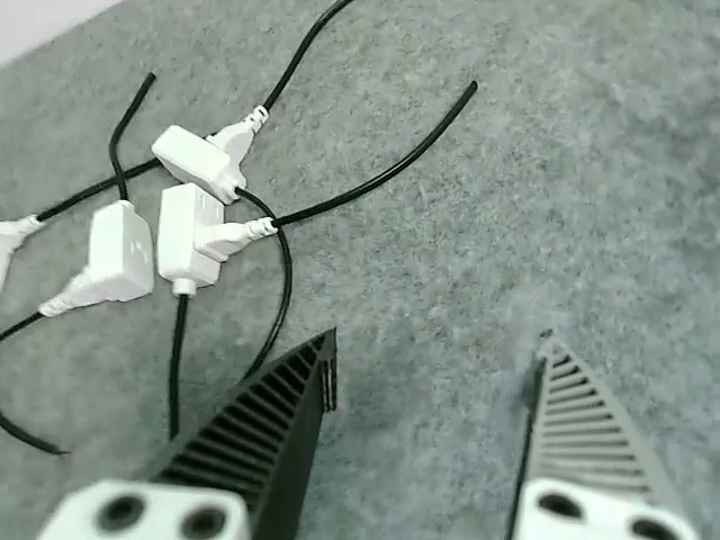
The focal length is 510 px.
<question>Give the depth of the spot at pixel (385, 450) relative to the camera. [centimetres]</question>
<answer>19.5cm</answer>
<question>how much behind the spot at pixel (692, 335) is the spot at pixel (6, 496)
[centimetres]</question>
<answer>7.6cm</answer>
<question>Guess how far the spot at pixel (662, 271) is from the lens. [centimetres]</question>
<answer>18.8cm</answer>
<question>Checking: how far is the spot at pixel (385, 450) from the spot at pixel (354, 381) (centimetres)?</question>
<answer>3.0cm</answer>
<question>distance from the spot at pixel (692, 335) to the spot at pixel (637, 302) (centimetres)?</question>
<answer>2.0cm</answer>
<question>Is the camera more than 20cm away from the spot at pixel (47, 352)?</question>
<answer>Yes</answer>
